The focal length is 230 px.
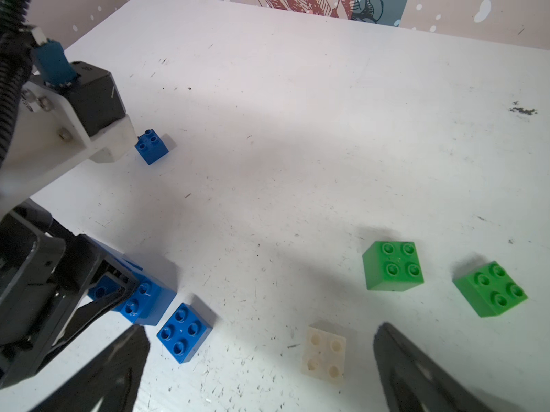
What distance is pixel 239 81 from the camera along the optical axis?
37.0cm

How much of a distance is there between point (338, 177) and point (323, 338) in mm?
164

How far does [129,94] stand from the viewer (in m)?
0.369

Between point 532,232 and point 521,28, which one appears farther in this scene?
point 521,28

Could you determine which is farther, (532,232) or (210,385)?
(532,232)

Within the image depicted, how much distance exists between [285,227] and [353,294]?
8.9 cm

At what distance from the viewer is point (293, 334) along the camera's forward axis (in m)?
0.208

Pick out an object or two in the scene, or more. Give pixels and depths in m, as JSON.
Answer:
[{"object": "white brick", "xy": [325, 351], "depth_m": 0.184}, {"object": "blue cube", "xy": [184, 332], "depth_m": 0.193}]

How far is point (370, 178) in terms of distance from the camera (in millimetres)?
279

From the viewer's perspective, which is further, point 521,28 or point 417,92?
point 521,28

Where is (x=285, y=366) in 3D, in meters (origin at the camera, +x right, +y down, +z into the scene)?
(0.008, 0.126, 0.198)

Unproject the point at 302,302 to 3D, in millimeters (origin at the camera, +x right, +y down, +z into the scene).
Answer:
(25, 84, 220)

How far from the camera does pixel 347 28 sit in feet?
1.389

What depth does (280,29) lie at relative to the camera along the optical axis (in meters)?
0.433

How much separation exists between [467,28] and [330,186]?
38.9 cm

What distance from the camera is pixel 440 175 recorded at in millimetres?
277

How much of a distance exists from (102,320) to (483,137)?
18.41 inches

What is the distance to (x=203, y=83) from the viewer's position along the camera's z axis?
37.1cm
